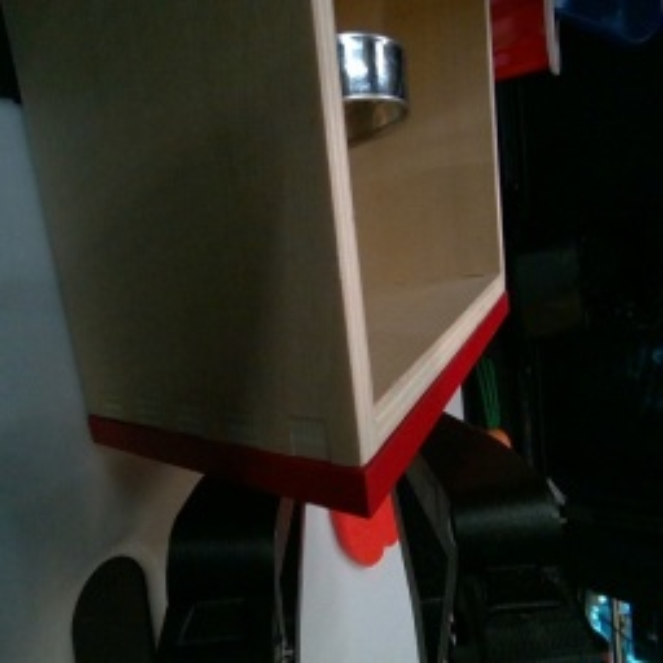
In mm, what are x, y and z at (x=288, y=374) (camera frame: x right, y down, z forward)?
(-8, 5, 68)

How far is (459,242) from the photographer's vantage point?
13.2cm

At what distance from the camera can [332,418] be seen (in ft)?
0.214

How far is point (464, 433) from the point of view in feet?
0.314

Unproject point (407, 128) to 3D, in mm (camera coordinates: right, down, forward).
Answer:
(25, -52, 135)

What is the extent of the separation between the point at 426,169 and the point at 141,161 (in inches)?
3.55

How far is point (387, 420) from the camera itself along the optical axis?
0.071m

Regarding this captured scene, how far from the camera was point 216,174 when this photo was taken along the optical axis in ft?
0.225

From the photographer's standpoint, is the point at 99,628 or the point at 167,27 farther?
the point at 99,628

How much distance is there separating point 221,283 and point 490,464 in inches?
2.35

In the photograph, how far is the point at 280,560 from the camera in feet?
0.248

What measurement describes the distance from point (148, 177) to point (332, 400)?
4.8cm

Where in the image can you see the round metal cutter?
(371, 68)

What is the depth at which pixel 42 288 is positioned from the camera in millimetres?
99

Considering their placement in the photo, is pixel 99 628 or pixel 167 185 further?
pixel 99 628

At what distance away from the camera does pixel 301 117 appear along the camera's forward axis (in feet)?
0.192

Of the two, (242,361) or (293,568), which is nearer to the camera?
(242,361)

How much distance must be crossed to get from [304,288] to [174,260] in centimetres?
3.0
